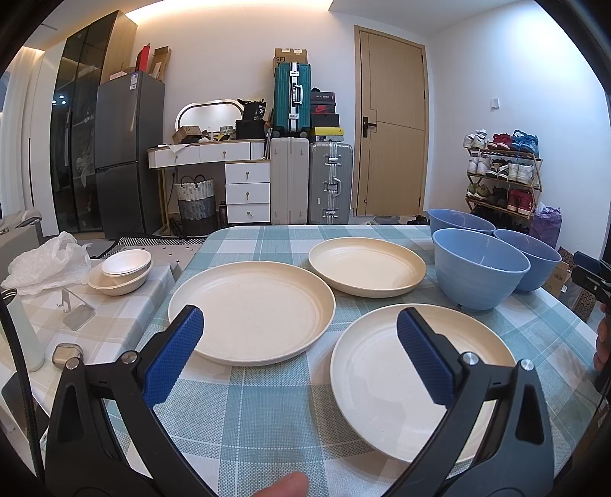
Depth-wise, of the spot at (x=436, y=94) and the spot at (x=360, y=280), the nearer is the spot at (x=360, y=280).
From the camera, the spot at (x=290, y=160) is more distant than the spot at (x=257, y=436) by 75.6 inches.
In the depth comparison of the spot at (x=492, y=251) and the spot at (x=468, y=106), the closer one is the spot at (x=492, y=251).
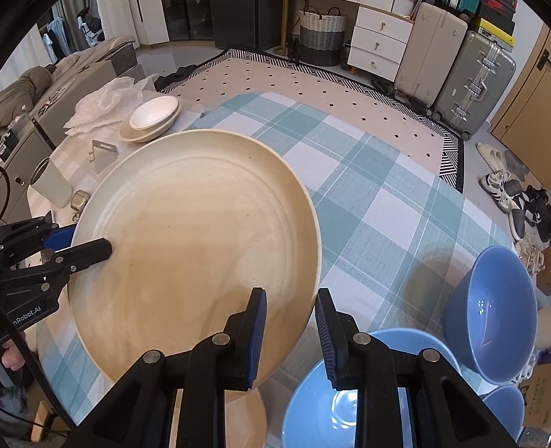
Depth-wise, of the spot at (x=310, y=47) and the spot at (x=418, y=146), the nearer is the spot at (x=418, y=146).
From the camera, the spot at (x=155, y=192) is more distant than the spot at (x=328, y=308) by 3.7 inches.
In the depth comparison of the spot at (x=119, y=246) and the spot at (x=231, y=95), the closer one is the spot at (x=119, y=246).
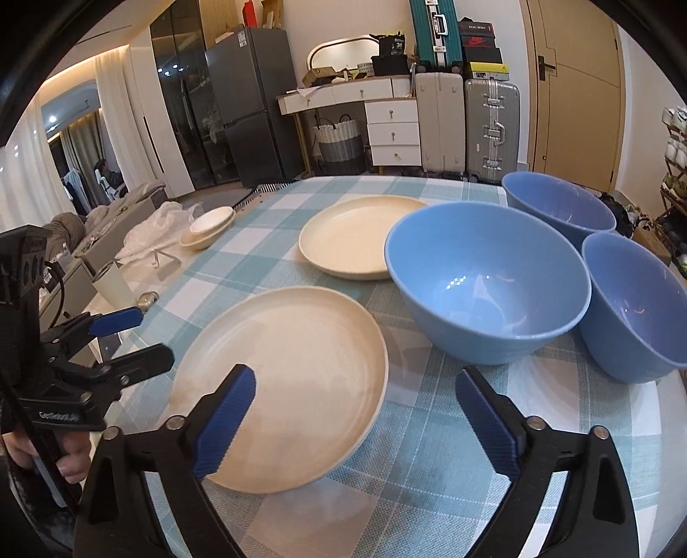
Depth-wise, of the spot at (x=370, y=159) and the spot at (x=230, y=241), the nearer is the spot at (x=230, y=241).
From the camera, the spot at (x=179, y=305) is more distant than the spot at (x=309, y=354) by 4.2 inches.
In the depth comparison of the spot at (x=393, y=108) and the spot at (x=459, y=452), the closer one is the spot at (x=459, y=452).
